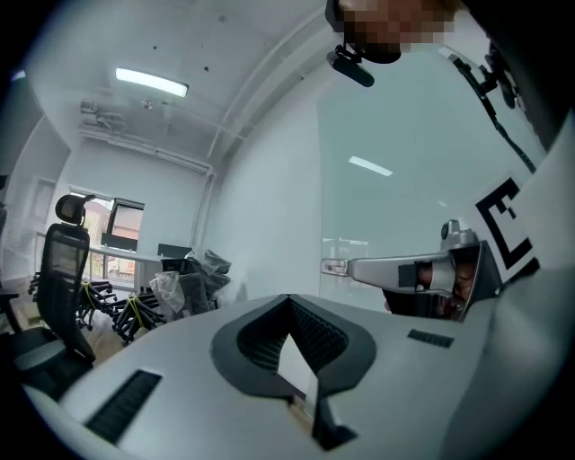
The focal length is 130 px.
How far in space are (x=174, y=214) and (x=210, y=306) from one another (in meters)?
2.23

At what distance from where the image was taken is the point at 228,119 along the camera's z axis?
217.0 cm

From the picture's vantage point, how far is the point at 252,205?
158.7 cm

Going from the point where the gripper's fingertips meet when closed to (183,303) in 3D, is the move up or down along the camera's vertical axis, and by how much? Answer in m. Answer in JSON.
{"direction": "down", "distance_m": 0.666}

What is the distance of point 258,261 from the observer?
125.6 centimetres

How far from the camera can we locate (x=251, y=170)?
73.80 inches

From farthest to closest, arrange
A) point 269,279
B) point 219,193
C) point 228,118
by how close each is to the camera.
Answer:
point 219,193 > point 228,118 > point 269,279

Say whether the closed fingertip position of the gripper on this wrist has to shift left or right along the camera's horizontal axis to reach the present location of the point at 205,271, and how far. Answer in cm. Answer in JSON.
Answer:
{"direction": "left", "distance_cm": 80.3}

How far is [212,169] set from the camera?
2.76 meters

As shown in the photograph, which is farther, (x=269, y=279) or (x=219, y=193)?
(x=219, y=193)

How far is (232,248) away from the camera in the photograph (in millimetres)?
1782

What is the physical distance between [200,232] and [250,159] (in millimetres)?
1985

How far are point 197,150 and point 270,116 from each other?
206.5cm

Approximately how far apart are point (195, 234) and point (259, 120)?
109.27 inches

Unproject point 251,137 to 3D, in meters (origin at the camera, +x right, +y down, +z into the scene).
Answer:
(-0.711, -1.792, 2.314)

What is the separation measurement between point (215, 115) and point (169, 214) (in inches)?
90.42

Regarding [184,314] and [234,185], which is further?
[234,185]

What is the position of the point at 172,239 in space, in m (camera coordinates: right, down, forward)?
(-2.434, 0.213, 2.384)

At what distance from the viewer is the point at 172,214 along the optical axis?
94.83 inches

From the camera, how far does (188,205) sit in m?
2.66

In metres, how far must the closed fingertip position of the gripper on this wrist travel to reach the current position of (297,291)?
0.81

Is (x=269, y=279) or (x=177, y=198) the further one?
(x=177, y=198)

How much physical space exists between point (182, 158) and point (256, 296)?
3.16 m

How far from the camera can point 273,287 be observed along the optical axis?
1025mm

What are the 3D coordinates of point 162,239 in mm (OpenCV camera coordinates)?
(-2605, 208, 2230)

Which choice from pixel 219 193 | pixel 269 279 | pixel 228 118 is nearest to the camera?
pixel 269 279

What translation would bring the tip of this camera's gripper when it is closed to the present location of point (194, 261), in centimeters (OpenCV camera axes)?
(-94.1, 27.3, 108.1)
